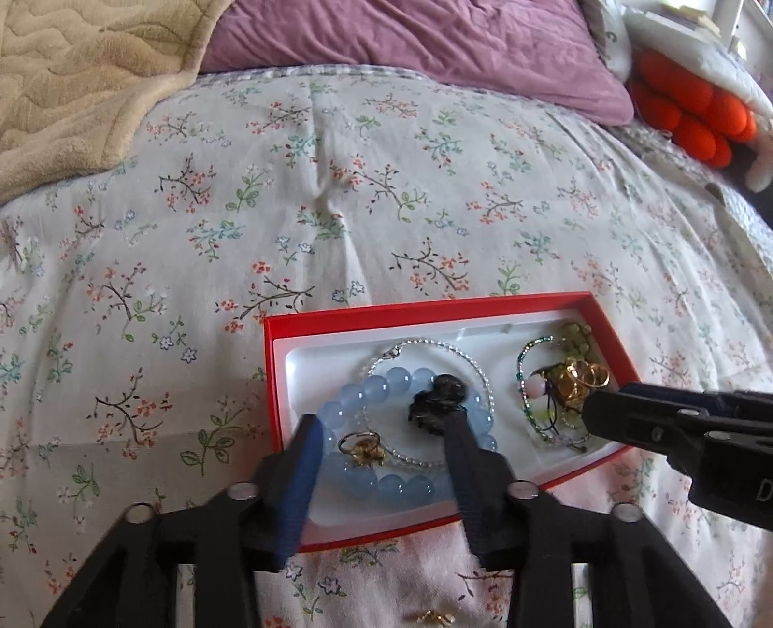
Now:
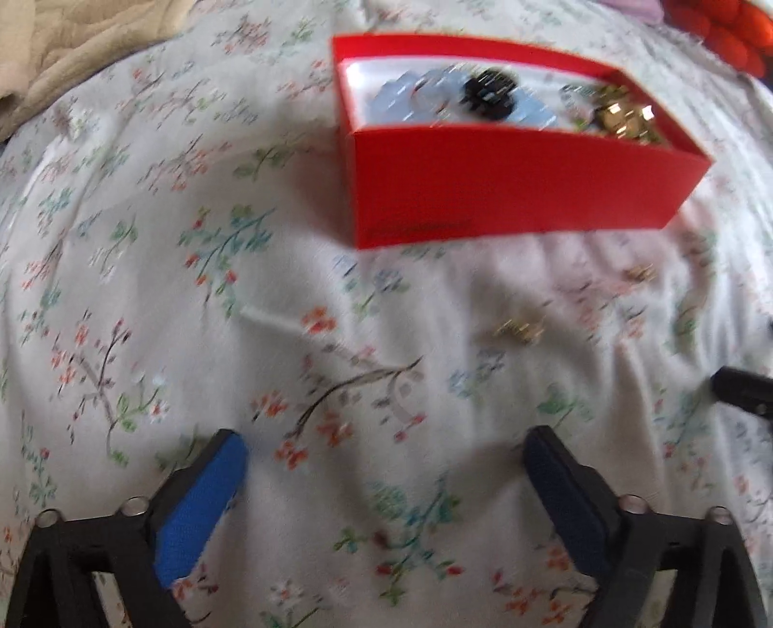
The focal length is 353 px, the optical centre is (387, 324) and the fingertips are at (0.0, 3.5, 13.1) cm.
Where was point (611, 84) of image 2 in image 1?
[575, 320]
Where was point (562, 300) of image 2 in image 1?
[476, 588]
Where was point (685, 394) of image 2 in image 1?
out of view
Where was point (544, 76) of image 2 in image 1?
[503, 326]
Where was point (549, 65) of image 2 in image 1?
[510, 312]
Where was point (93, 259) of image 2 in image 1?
[61, 497]
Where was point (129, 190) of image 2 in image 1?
[80, 428]
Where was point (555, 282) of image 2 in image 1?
[473, 571]
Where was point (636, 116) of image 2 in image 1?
[591, 378]
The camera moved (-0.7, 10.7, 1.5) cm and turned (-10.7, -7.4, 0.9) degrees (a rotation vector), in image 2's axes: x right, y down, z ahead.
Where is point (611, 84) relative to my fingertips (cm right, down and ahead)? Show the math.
In image 1: (575, 320)
Lens distortion: too large to triangulate
Estimated depth ~ 14.4 cm
Right of the camera ~ 13.6 cm
Down from the camera ~ -14.6 cm
Offset = (right, down, depth) - fingertips = (13.6, -14.6, 14.4) - (0.0, 3.5, 13.1) = (13.6, -18.1, 1.3) cm
Would closing now pinch that exact spot? no
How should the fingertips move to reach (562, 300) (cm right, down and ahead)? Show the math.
In image 1: (476, 588)
Lens distortion: too large to triangulate
Estimated depth ~ 12.9 cm
Right of the camera ~ 7.0 cm
Down from the camera ~ -1.0 cm
Offset = (right, down, depth) - fingertips = (7.0, -1.0, 12.9) - (0.0, 3.5, 13.1) = (7.0, -4.5, -0.2) cm
Would closing now pinch that exact spot? no
